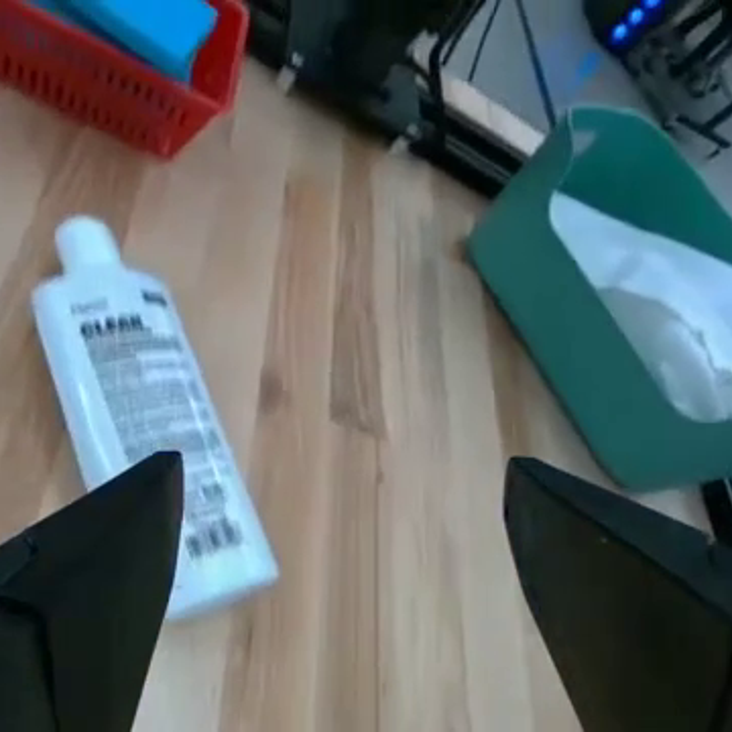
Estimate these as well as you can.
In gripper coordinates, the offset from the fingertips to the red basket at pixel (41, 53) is thirteen centimetres left, nine centimetres up and twenty-eight centimetres forward.
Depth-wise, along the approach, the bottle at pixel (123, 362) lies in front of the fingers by sixteen centimetres.
